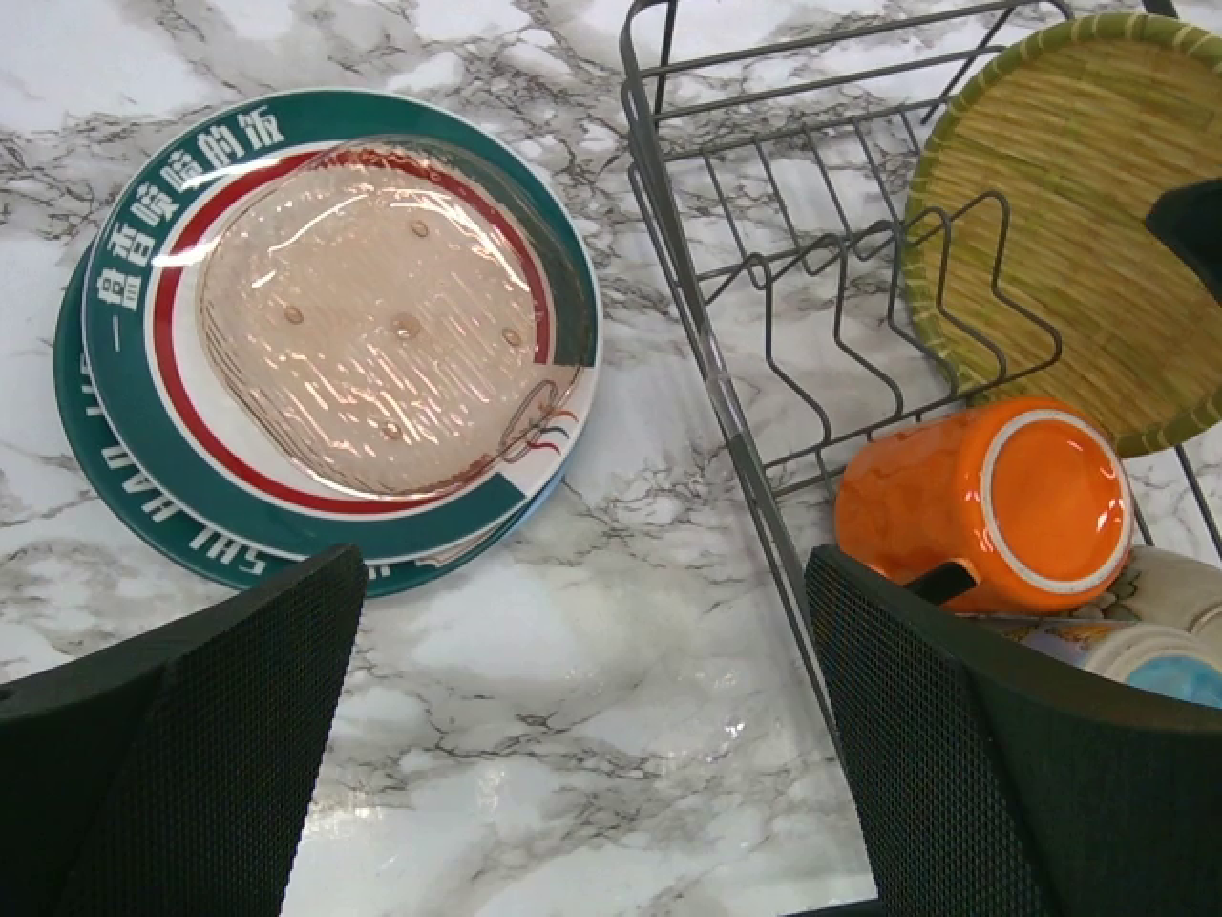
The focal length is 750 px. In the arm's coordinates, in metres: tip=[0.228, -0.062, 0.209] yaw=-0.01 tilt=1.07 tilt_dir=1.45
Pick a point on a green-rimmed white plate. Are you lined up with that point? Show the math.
Green-rimmed white plate: at (184, 430)
Spot straight below the gripper: (518, 587)
Offset right in the image ≈ -0.134 m
Offset up in the image ≈ 0.059 m
Image right, in the arm's axes = (cos(yaw), sin(yaw)) = (cos(-0.01), sin(-0.01)) = (1.000, -0.010)
Image up, in the arm's axes = (-sin(yaw), cos(yaw)) = (0.010, 1.000)
Move = offset right × image right + offset up × image up = -0.134 × (1.000, -0.010) + 0.059 × (0.010, 1.000) = (-0.133, 0.060) m
New position = tip + move = (0.228, -0.062) + (-0.133, 0.060) = (0.095, -0.002) m
Length of the move = √((-0.133)² + 0.060²) = 0.146 m
Lined up (within 0.02 m)? 0.146 ≥ 0.02, so no
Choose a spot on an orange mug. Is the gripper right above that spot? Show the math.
Orange mug: at (1007, 491)
Spot straight below the gripper: (518, 587)
Offset right in the image ≈ 0.172 m
Offset up in the image ≈ 0.032 m
Image right, in the arm's axes = (cos(yaw), sin(yaw)) = (cos(-0.01), sin(-0.01)) = (1.000, -0.010)
Image up, in the arm's axes = (-sin(yaw), cos(yaw)) = (0.010, 1.000)
Move = offset right × image right + offset up × image up = 0.172 × (1.000, -0.010) + 0.032 × (0.010, 1.000) = (0.172, 0.030) m
New position = tip + move = (0.228, -0.062) + (0.172, 0.030) = (0.400, -0.032) m
Length of the move = √(0.172² + 0.030²) = 0.175 m
Lined up (within 0.02 m)? 0.175 ≥ 0.02, so no
